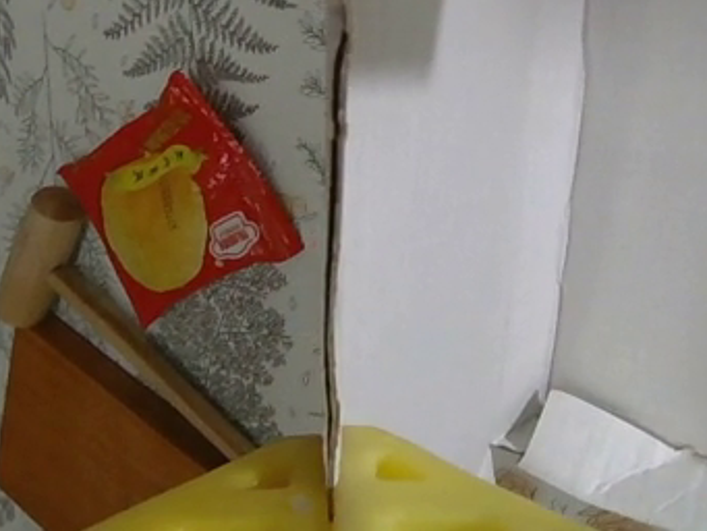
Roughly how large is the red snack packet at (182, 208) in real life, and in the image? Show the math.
True size: about 7.8 cm
Opposite edges: (134, 120), (219, 277)
Size in pixels = sqrt((219 - 134)^2 + (277 - 120)^2) = 179 px
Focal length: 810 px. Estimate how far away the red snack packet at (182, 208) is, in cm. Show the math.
Distance = focal length * true size / size in pixels = 810 * 7.8 / 179 = 35.3 cm
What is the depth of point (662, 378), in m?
0.25
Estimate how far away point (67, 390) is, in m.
0.40
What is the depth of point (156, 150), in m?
0.34
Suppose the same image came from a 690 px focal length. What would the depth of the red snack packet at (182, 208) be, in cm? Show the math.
Distance = focal length * true size / size in pixels = 690 * 7.8 / 179 = 30.1 cm
